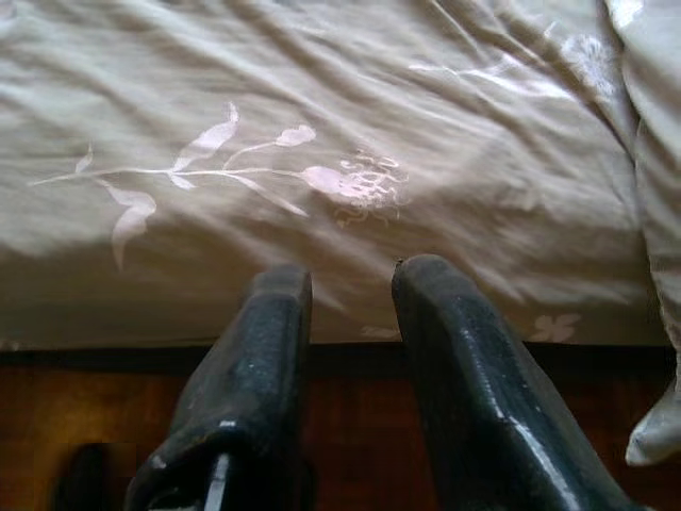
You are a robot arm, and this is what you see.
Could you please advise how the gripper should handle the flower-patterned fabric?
Pinch a loose fold gently and lift it slowly so the fabric doesn't snag or tear.
Would you say the surface at column 29, row 261 sits under 0.6m away from the camera?
yes
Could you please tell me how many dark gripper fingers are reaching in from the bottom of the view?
Two
I want to know how far the flower-printed sheet at column 319, row 181 is from the camera. (in m) Roughly is fine.
0.28
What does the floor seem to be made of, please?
Polished reddish-brown wood
